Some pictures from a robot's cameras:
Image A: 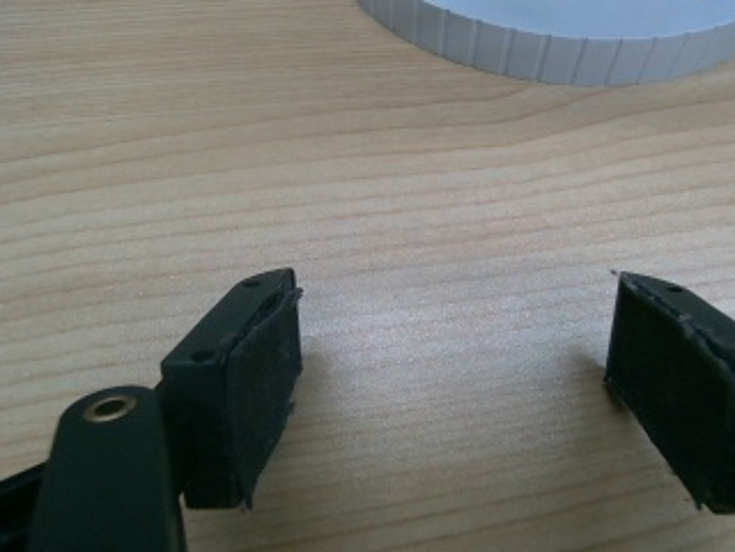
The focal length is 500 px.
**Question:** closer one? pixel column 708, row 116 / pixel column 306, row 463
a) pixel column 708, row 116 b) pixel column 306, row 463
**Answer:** b

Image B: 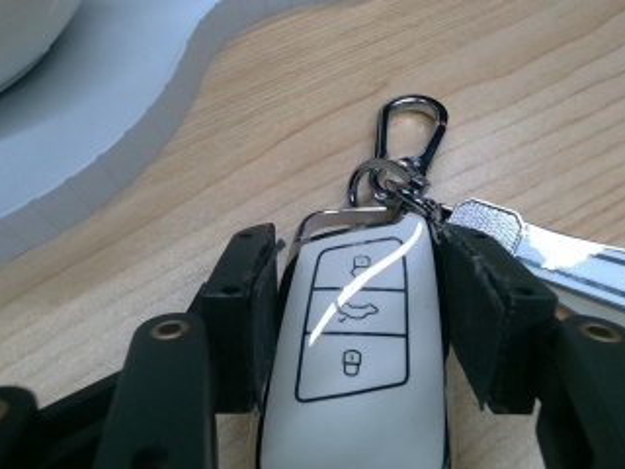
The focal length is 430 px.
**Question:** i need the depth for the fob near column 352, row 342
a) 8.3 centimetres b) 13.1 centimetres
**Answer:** a

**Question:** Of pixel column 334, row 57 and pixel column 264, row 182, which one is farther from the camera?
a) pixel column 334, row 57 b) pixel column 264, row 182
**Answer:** a

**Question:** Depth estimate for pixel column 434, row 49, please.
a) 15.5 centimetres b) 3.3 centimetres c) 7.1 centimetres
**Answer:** a

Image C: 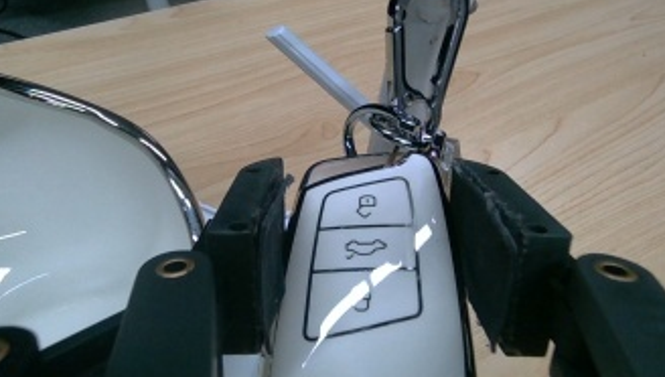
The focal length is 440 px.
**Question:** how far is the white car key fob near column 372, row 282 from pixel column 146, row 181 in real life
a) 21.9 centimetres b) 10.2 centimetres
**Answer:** b

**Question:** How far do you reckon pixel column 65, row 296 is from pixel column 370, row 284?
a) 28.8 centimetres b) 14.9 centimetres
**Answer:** b

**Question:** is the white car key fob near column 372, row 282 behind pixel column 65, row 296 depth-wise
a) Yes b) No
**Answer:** b

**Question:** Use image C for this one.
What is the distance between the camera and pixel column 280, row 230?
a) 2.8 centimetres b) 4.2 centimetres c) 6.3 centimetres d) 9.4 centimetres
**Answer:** d

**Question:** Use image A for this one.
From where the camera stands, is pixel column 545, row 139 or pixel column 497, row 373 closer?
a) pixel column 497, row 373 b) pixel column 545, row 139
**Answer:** a

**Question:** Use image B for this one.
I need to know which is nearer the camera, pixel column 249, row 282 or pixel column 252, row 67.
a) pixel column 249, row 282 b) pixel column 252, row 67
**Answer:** a

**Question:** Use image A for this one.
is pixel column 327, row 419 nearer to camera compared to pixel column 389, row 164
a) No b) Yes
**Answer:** b

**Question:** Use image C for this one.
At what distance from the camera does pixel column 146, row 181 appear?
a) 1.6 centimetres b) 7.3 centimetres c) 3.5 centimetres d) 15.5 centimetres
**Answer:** d

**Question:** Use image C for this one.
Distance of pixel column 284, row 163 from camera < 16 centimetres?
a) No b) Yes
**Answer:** a

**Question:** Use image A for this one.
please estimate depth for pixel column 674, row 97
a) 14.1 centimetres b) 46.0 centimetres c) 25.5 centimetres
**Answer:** a

